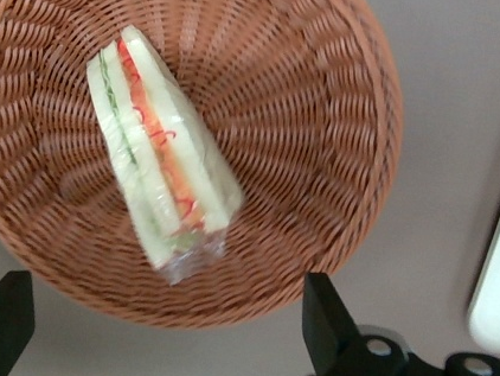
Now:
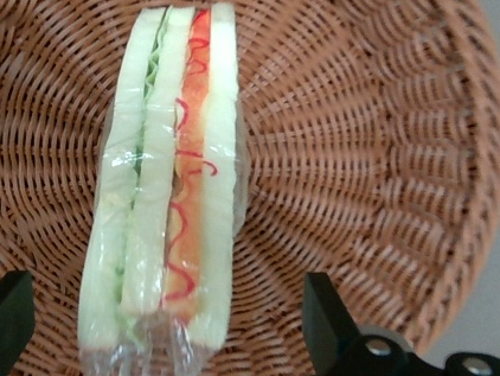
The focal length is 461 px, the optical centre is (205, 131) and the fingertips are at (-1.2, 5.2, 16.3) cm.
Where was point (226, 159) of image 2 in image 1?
[177, 122]
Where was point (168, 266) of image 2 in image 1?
[176, 202]
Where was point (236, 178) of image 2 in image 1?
[188, 130]
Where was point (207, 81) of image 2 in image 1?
[142, 84]
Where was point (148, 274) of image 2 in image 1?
[167, 212]
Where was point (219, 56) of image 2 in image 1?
[141, 62]
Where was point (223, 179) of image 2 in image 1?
[181, 136]
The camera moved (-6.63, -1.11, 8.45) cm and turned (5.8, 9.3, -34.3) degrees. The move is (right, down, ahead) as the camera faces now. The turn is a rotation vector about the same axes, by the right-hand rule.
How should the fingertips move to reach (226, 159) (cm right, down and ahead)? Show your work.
Same point in image 1: (177, 122)
Lens distortion: small
Without the rotation = (177, 122) rotated by (-5.8, -9.3, 34.3) degrees = (101, 130)
Shift in x = 101 - 226 = -125 px
Pixels from centre = 101 - 205 = -104 px
Depth = (focal length × move right - pixels from centre × move ahead) / shift = (461 × (-6.63) - (-104) × 8.45) / (-125) = (-3056.43 - (-878.8)) / (-125) = -2177.63 / (-125) = 17.4 cm
Right of the camera = (x - centre x) × depth / focal length = (226 - 205) × 17.4 / 461 = 0.8 cm
Down from the camera = (y - centre y) × depth / focal length = (159 - 131) × 17.4 / 461 = 1.1 cm
From the fingertips = (right, down, depth) - fingertips = (0.8, 1.1, 17.4) - (-1.2, 5.2, 16.3) = (2.0, -4.1, 1.1) cm
Between the fingers? no
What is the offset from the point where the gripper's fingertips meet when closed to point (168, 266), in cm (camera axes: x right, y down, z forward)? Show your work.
Same point in image 1: (176, 202)
Lens distortion: small
Without the rotation = (176, 202) rotated by (-5.8, -9.3, 34.3) degrees = (51, 198)
Shift in x = 51 - 168 = -117 px
Pixels from centre = 51 - 205 = -154 px
Depth = (focal length × move right - pixels from centre × move ahead) / shift = (461 × (-6.63) - (-154) × 8.45) / (-117) = (-3056.43 - (-1301.3)) / (-117) = -1755.13 / (-117) = 15.0 cm
Right of the camera = (x - centre x) × depth / focal length = (168 - 205) × 15.0 / 461 = -1.2 cm
Down from the camera = (y - centre y) × depth / focal length = (266 - 131) × 15.0 / 461 = 4.4 cm
From the fingertips = (right, down, depth) - fingertips = (-1.2, 4.4, 15.0) - (-1.2, 5.2, 16.3) = (0.0, -0.8, -1.3) cm
Between the fingers? maybe
